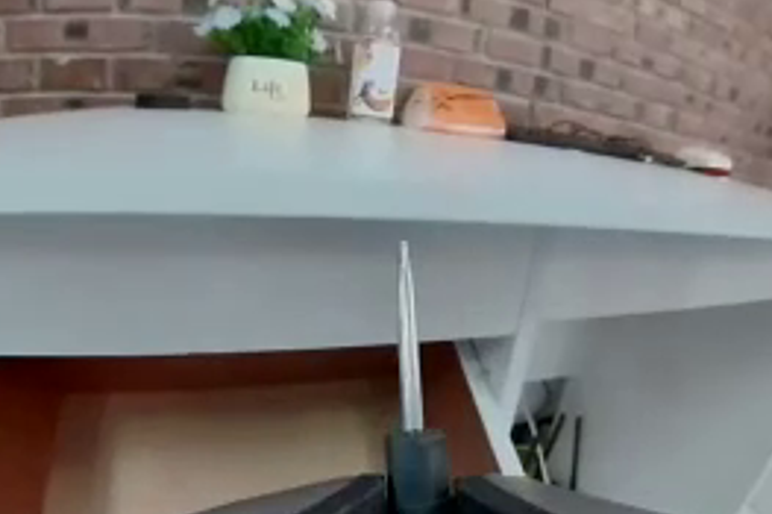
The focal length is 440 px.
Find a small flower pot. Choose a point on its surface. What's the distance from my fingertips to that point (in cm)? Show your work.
Where the fingertips would meet: pixel (444, 465), depth ≈ 11.0 cm
Small flower pot: pixel (268, 86), depth ≈ 56.7 cm
Ahead = object depth − fingertip depth = 56.7 − 11.0 = 45.7 cm
Right of the fingertips ≈ -20.7 cm
Down from the fingertips ≈ -29.2 cm
Distance = √(ahead² + right² + down²) = √(45.7² + (-20.7)² + (-29.2)²) = 58.0 cm
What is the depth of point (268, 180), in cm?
11.4
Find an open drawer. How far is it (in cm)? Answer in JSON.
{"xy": [192, 462], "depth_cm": 27.7}
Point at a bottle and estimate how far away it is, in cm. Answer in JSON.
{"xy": [380, 60], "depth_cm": 60.9}
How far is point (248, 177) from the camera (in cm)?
11.3
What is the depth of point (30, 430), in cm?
22.6
